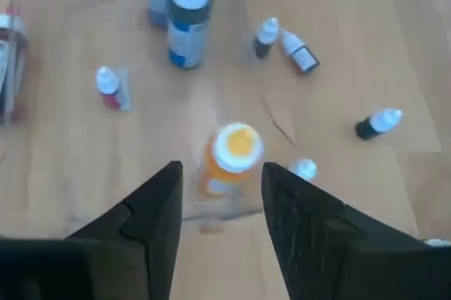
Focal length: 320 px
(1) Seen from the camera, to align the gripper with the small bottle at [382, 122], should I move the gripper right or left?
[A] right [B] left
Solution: [A] right
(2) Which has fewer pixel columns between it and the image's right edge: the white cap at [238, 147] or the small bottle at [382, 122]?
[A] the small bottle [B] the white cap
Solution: [A] the small bottle
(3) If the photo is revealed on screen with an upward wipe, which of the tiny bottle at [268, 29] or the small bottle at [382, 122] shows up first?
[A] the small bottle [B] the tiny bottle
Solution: [A] the small bottle
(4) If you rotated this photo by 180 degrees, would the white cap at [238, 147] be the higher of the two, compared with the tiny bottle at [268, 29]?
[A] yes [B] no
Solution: [A] yes
